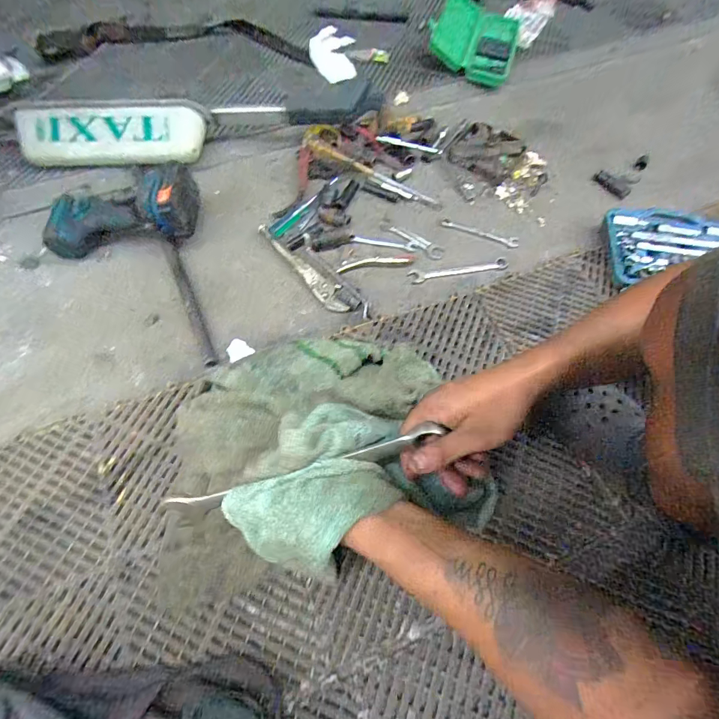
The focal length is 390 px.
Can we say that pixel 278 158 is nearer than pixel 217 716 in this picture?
No

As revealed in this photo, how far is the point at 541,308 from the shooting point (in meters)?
0.646

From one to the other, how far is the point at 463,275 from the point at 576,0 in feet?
2.748

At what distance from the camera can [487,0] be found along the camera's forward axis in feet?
3.044

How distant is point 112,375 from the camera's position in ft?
1.907

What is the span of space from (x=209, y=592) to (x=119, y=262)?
53.5cm

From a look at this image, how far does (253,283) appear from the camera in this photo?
0.660 meters

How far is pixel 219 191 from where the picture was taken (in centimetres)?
75.9

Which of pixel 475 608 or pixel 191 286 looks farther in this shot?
pixel 191 286

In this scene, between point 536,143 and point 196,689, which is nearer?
point 196,689

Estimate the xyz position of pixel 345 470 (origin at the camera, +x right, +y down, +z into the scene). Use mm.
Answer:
(-12, 96, 333)

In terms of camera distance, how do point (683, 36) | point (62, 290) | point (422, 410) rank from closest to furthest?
point (422, 410) → point (62, 290) → point (683, 36)

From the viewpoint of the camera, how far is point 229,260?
26.54 inches

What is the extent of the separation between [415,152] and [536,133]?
0.263 m

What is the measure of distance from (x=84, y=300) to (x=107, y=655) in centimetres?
49.6

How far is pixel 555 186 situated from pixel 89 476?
3.078 ft

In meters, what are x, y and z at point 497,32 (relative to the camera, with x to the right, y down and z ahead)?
(0.314, -0.744, 0.881)

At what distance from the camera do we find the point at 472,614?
0.262m

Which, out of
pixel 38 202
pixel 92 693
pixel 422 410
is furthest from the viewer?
pixel 38 202

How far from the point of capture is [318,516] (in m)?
0.304

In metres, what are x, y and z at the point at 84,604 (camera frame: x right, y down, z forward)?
(-0.313, 0.279, 0.441)

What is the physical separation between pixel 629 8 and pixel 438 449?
136.0 cm

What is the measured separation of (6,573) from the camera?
448 mm
